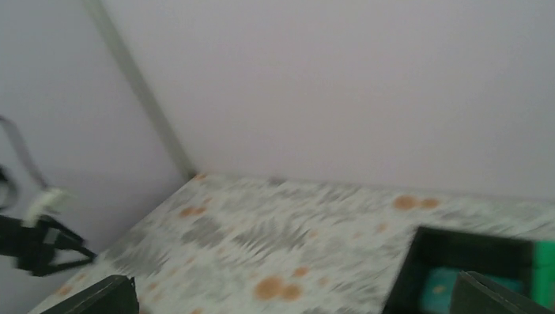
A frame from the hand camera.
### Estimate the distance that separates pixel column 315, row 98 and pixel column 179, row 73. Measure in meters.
approximately 0.355 m

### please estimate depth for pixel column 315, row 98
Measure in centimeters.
approximately 59.7 cm

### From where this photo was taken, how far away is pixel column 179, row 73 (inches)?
approximately 30.9 in

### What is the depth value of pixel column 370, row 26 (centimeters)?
approximately 47.1 cm

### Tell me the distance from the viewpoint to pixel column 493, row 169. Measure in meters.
approximately 0.481 m

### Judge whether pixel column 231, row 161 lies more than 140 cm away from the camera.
no

